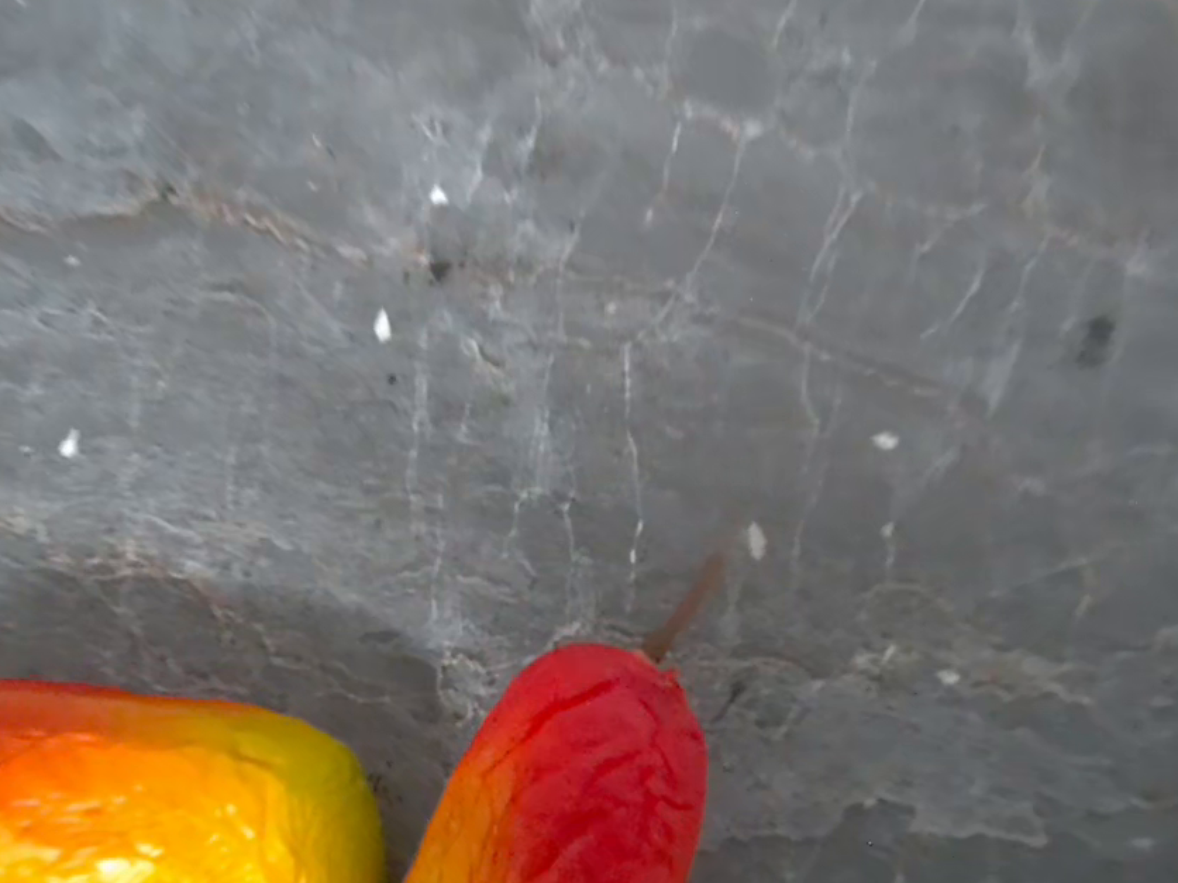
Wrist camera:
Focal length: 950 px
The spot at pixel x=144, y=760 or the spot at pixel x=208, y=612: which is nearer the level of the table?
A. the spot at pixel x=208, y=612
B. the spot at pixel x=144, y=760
A.
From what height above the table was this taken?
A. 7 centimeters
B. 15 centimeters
B.
